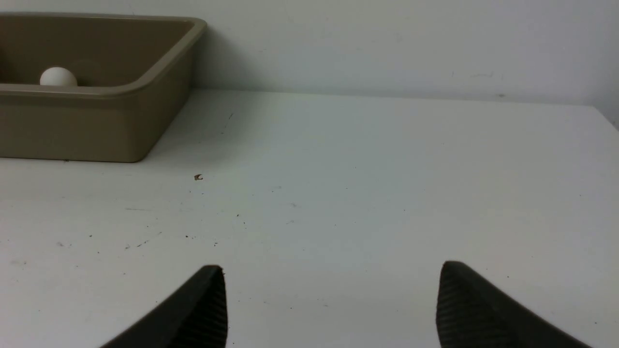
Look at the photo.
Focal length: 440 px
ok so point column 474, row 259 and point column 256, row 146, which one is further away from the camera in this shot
point column 256, row 146
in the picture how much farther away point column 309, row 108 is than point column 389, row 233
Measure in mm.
186 mm
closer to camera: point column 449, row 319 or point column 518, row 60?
point column 449, row 319
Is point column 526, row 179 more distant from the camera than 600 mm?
nope
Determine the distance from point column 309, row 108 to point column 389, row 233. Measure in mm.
240 mm
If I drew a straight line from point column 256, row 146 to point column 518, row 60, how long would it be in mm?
347 mm
